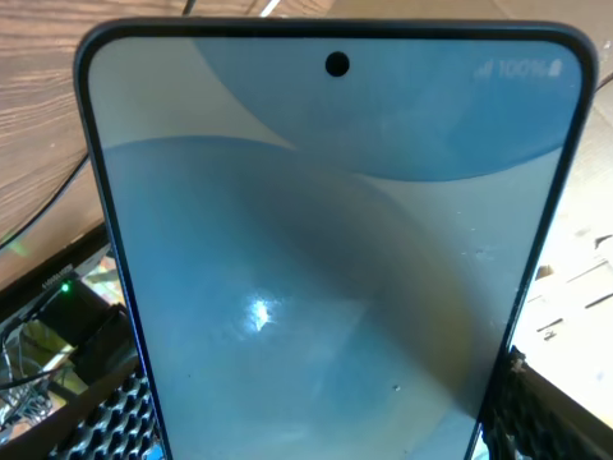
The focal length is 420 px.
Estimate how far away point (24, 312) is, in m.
0.440
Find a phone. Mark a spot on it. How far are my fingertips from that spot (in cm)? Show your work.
Where the fingertips would meet: pixel (299, 377), depth ≈ 9.5 cm
Phone: pixel (328, 256), depth ≈ 7.6 cm
Forward = object depth − fingertip depth = 7.6 − 9.5 = -1.9 cm
Right of the fingertips ≈ 0.6 cm
Down from the fingertips ≈ -2.9 cm
Straight-line distance = √(forward² + right² + down²) = √((-1.9)² + 0.6² + (-2.9)²) = 3.5 cm
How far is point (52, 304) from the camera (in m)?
0.463
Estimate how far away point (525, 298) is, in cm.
7.8
